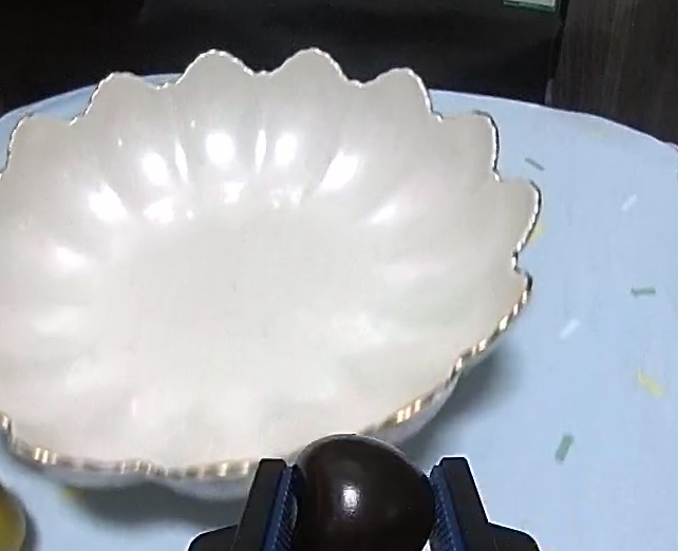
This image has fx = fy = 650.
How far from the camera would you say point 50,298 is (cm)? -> 31.4 centimetres.
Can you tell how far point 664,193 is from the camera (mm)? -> Roughly 367 millimetres from the viewpoint.
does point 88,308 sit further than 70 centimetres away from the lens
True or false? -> false
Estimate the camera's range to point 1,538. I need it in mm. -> I'd say 199 millimetres.
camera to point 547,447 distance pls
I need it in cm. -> It's 25.7 centimetres away.
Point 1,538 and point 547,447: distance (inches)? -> roughly 8.6 inches
